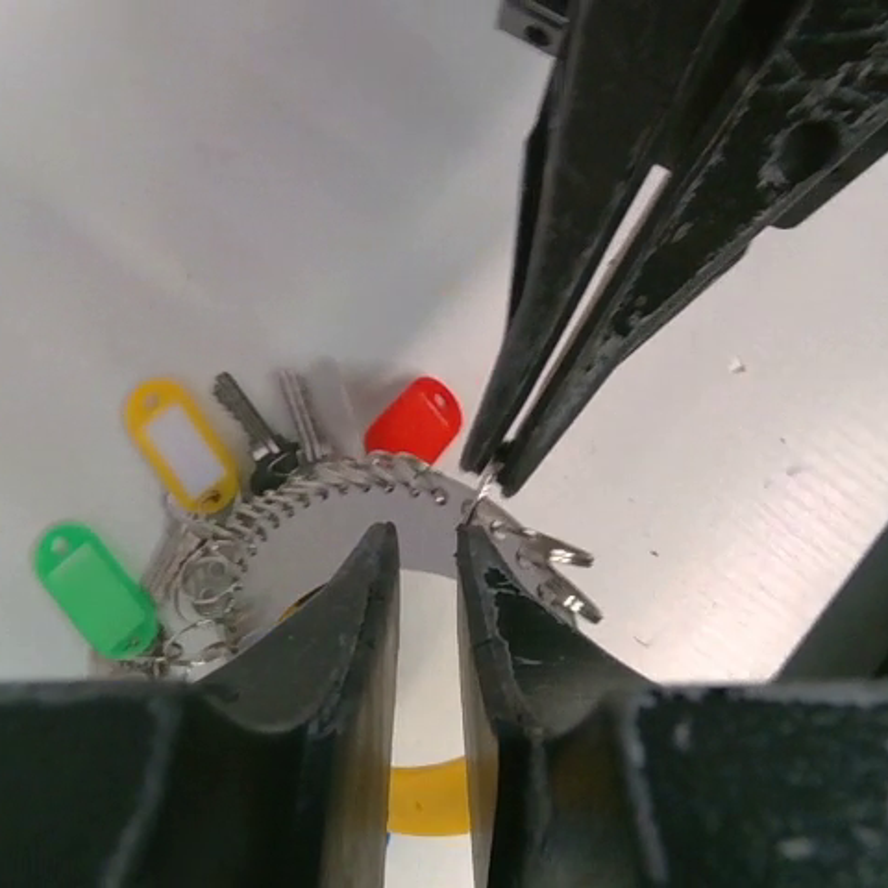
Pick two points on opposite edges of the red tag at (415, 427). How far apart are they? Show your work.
True span: about 2.3 cm
Edges: (390, 403), (441, 451)
Span in the image = sqrt((441 - 390)^2 + (451 - 403)^2) = 70 px
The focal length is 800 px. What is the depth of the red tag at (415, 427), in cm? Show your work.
Distance = focal length * true span / span in the image = 800 * 2.3 / 70 = 26.3 cm
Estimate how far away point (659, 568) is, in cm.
25.8
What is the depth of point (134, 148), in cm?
27.0
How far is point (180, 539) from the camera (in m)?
0.255
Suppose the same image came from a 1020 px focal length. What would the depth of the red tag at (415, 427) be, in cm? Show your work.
Distance = focal length * true span / span in the image = 1020 * 2.3 / 70 = 33.5 cm
